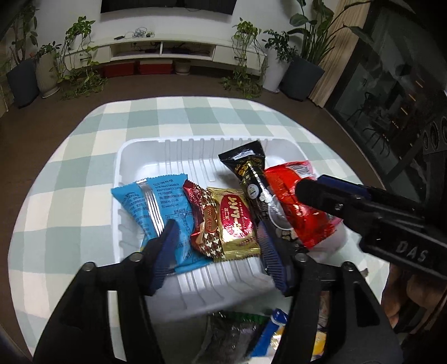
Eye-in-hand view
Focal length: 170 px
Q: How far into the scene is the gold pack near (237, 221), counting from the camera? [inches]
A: 6.7 inches
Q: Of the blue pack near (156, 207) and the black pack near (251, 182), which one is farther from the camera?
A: the black pack
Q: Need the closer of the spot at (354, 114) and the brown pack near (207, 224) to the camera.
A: the brown pack near (207, 224)
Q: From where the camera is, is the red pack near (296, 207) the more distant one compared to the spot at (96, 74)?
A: no
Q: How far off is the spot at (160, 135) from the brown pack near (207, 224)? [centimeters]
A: 16.5 centimeters
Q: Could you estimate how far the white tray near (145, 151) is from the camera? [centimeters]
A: 20.3 centimeters
